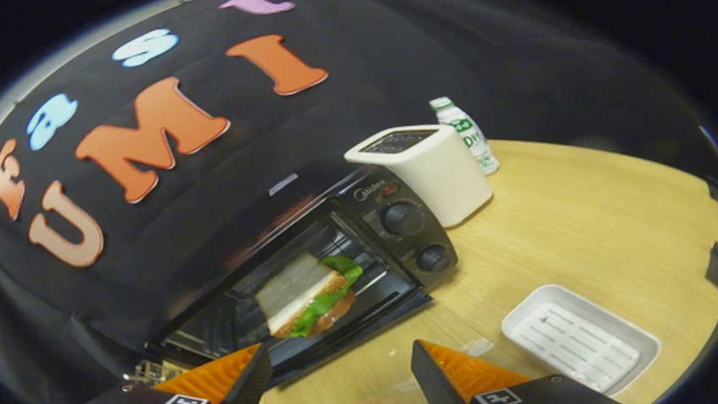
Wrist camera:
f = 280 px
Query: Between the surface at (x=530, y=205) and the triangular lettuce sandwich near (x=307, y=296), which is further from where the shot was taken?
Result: the surface at (x=530, y=205)
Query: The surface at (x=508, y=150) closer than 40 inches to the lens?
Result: yes
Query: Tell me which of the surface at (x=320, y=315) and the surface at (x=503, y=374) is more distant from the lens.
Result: the surface at (x=320, y=315)
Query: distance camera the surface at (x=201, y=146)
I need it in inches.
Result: 22.8 inches
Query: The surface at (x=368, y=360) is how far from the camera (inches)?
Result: 10.5 inches
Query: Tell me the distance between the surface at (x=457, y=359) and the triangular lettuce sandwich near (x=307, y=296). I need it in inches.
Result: 7.6 inches
